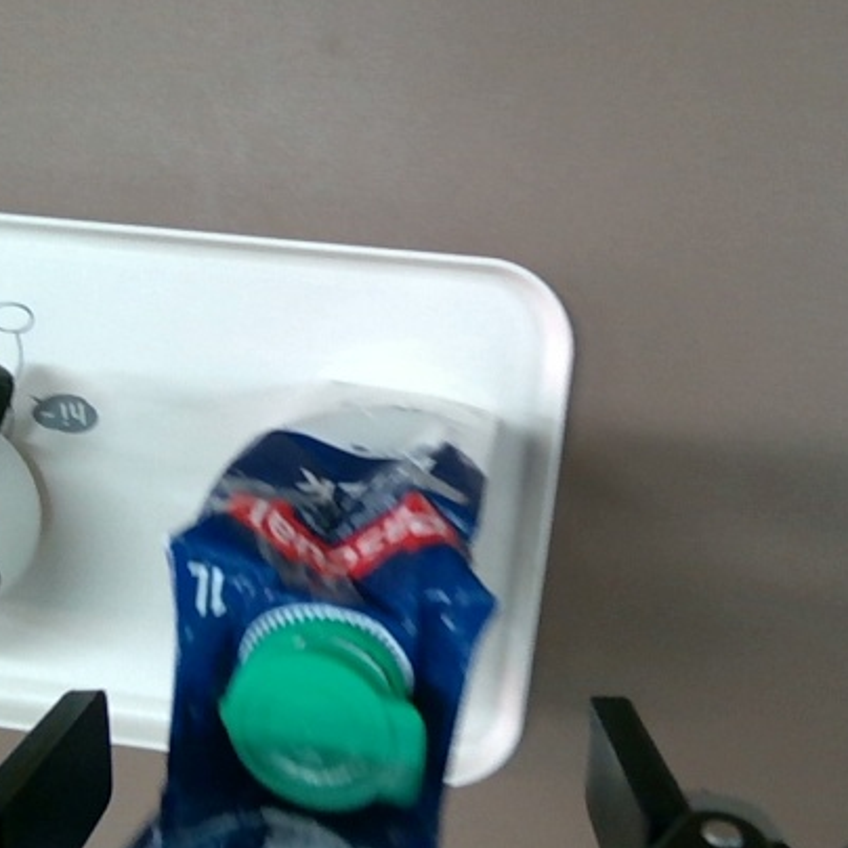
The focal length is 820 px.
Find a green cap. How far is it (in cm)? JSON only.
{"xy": [324, 723], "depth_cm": 13.8}
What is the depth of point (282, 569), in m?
0.152
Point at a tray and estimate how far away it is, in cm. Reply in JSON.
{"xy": [160, 345], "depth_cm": 32.8}
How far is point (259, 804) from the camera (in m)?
0.144
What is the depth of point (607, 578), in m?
0.334
